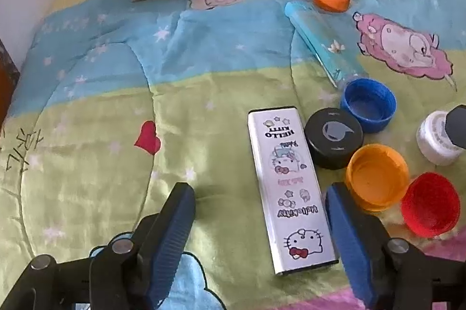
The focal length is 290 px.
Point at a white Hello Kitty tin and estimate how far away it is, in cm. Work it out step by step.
Location: (289, 185)
Opposite edges: (259, 194), (318, 182)
Apparent size = √((318 − 259)² + (194 − 182)²) = 60 px
Physical size ≈ 2.5 cm
Depth = focal length × physical size / apparent size = 290 × 2.5 / 60 = 12.1 cm
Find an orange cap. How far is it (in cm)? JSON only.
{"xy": [377, 176], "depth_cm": 13.0}
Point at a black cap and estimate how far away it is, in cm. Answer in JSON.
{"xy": [333, 135], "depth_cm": 13.5}
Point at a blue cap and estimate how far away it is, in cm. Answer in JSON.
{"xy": [368, 107], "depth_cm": 15.8}
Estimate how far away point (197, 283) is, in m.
0.10
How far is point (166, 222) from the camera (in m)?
0.09
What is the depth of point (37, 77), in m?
0.17
